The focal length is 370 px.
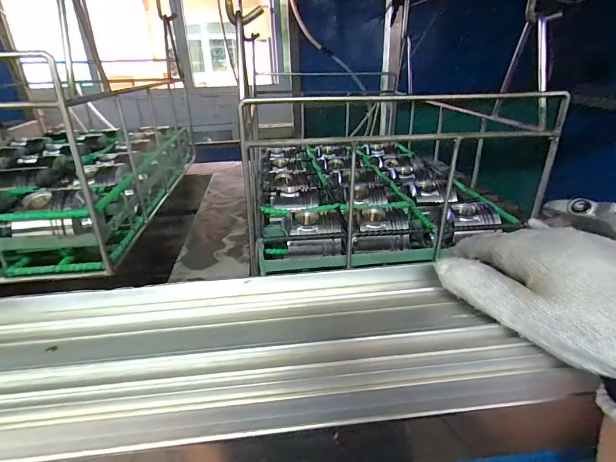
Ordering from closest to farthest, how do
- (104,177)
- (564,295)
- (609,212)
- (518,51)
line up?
(564,295), (609,212), (518,51), (104,177)

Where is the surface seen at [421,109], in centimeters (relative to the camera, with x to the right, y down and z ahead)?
(33.5, -36.0, 110.6)

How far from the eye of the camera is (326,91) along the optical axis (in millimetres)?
1698

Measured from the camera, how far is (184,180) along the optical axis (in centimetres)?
148.3

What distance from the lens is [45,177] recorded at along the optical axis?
0.74 m

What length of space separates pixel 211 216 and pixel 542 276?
89.4 centimetres

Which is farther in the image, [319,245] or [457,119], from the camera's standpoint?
[457,119]

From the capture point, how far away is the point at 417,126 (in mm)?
1139

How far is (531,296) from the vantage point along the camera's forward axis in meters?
0.23

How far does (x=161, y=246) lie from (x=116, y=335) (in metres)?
1.30

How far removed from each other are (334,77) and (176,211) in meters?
0.89

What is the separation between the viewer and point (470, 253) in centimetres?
30.8

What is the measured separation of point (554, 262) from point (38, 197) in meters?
0.70

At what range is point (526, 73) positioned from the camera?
64.6cm

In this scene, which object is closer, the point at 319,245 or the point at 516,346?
the point at 516,346

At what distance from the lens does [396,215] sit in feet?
2.24

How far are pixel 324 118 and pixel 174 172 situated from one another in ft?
2.61

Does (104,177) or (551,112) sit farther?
(104,177)

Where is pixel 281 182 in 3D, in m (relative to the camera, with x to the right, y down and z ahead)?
(-0.063, -0.117, 0.902)

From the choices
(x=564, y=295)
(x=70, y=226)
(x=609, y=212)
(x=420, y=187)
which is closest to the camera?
(x=564, y=295)

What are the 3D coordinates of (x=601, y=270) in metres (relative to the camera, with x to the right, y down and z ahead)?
(0.175, 0.024, 0.224)

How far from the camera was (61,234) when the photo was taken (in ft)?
1.93

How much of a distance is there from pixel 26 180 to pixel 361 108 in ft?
4.22
